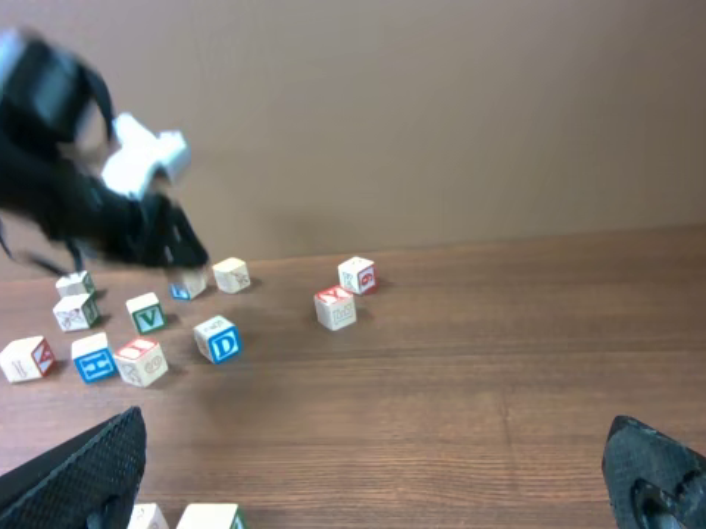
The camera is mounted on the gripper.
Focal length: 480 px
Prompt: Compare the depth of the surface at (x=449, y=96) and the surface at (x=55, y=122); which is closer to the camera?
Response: The surface at (x=55, y=122).

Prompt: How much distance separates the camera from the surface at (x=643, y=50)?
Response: 50.4 centimeters.

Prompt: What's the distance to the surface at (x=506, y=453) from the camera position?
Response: 30.8 centimeters.

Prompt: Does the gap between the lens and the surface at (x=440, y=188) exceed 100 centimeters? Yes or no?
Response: No.

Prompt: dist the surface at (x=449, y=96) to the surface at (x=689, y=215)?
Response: 34.2 centimeters.

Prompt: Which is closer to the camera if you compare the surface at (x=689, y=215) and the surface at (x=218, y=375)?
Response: The surface at (x=218, y=375).

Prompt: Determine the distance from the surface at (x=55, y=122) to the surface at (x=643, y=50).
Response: 57.0 centimeters.

